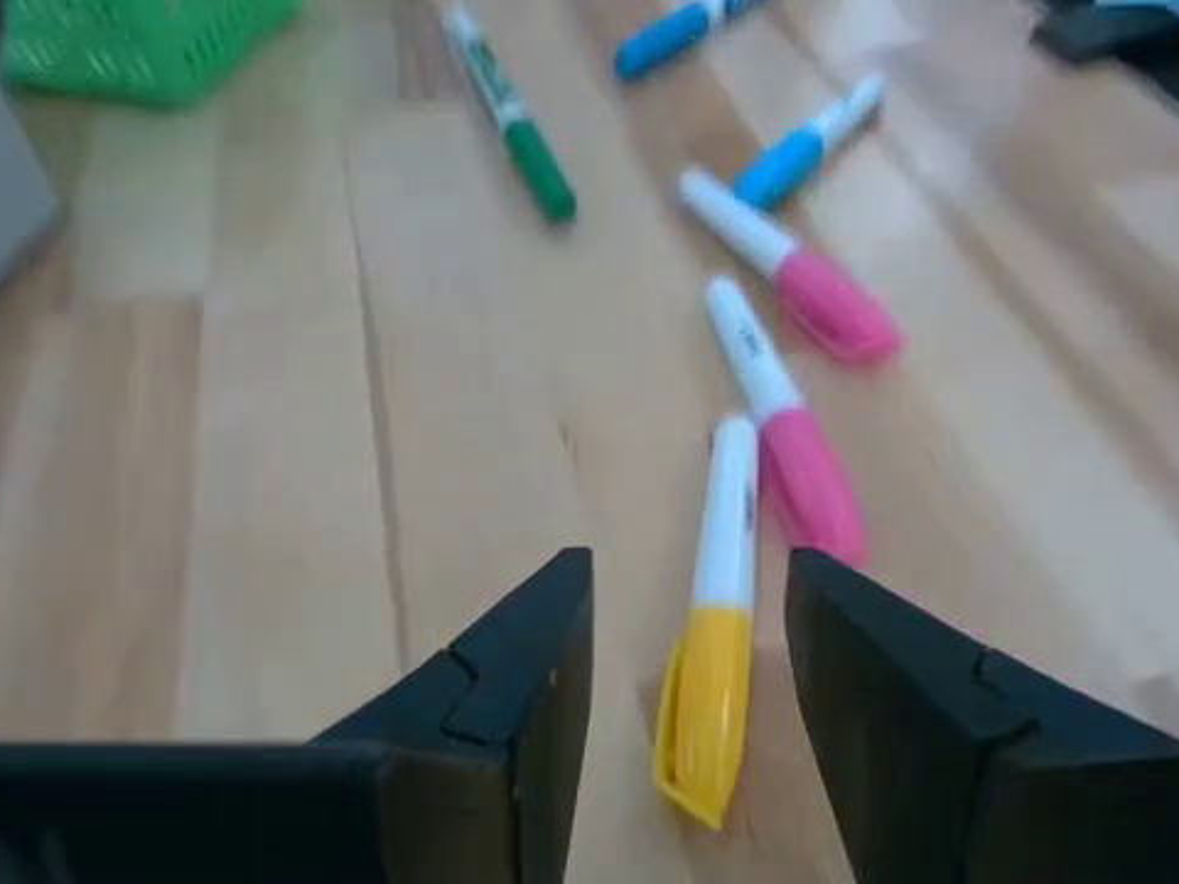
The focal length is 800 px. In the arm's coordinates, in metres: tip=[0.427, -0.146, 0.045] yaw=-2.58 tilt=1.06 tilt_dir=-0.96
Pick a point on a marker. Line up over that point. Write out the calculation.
Marker: at (831, 308)
Spot straight below the gripper: (699, 708)
Gap right in the picture ≈ 0.039 m
Gap up in the picture ≈ 0.102 m
Picture right, in the arm's axes = (cos(yaw), sin(yaw)) = (cos(-2.58), sin(-2.58)) = (-0.846, -0.533)
Picture up, in the arm's axes = (-sin(yaw), cos(yaw)) = (0.533, -0.846)
Move = gap right * picture right + gap up * picture up = 0.039 * (-0.846, -0.533) + 0.102 * (0.533, -0.846) = (0.021, -0.107) m
Target = tip + move = (0.427, -0.146) + (0.021, -0.107) = (0.448, -0.253) m
Distance to move = sqrt(0.021^2 + (-0.107)^2) = 0.109 m
Lined up to begin with (within 0.02 m)? 0.109 >= 0.02, so no
